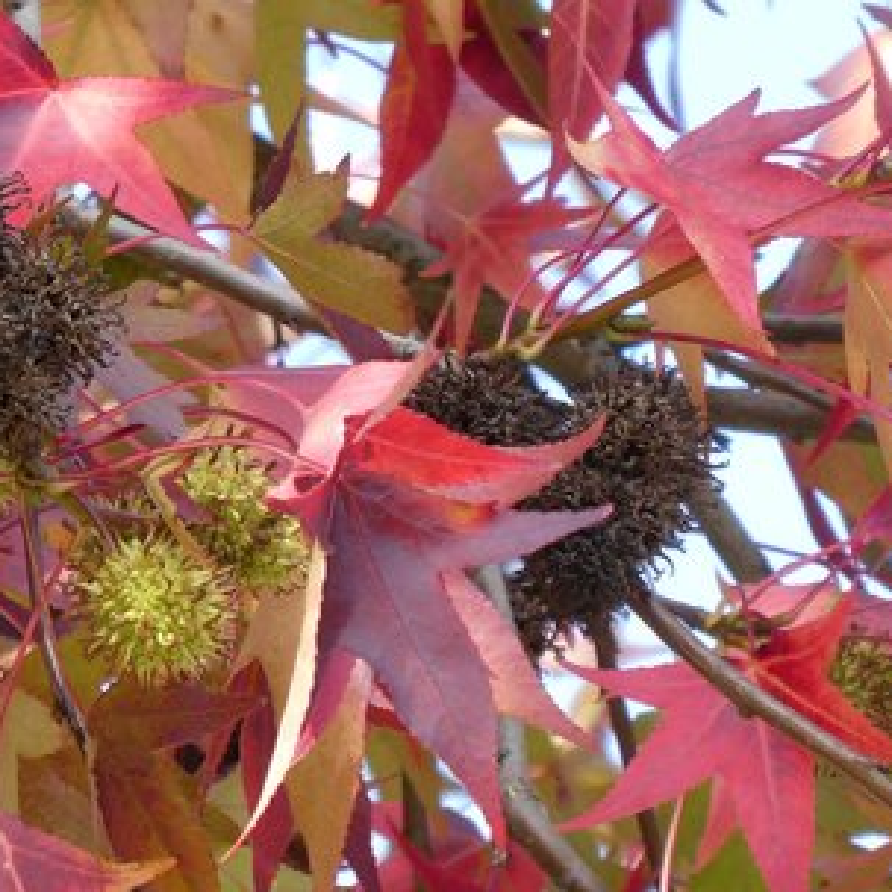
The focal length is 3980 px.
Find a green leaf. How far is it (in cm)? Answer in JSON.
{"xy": [331, 260], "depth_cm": 75.1}
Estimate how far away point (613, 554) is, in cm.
75.1
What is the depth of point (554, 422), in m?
0.75
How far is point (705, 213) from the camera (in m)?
0.69
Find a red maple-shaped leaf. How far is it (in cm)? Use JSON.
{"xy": [425, 557], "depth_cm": 65.6}
